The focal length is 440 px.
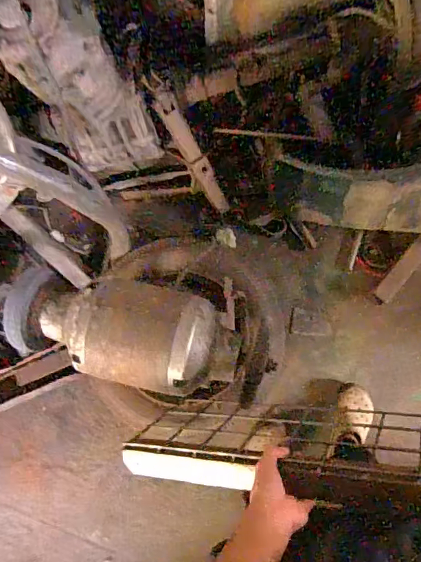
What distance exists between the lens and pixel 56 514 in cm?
124.1

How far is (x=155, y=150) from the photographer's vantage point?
1.166m

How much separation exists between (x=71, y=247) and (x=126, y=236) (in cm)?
15.4

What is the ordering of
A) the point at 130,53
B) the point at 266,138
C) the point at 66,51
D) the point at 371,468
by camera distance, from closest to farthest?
1. the point at 371,468
2. the point at 66,51
3. the point at 130,53
4. the point at 266,138

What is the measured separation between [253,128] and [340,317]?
21.40 inches

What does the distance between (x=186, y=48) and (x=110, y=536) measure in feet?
4.219

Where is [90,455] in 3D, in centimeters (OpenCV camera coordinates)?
(-34.0, 50.2, 123.4)

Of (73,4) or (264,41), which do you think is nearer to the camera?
(73,4)

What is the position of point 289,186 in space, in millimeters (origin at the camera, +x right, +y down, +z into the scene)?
(218, -243, 1228)

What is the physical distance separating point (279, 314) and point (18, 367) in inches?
29.42

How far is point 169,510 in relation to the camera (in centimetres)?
116.7

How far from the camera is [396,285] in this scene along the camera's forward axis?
1.183 metres

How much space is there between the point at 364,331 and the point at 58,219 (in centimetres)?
85.4

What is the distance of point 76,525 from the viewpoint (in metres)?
1.227

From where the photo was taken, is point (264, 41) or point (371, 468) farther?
point (264, 41)

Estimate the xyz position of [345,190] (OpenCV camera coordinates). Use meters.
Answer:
(0.353, -0.225, 1.166)

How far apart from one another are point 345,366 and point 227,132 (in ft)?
2.264

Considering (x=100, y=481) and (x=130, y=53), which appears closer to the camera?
(x=130, y=53)

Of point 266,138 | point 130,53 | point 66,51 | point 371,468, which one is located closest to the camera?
point 371,468

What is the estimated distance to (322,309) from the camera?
1215 mm

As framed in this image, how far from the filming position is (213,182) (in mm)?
1235

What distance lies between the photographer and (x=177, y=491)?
118.7 cm

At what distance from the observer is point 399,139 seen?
1.137 m
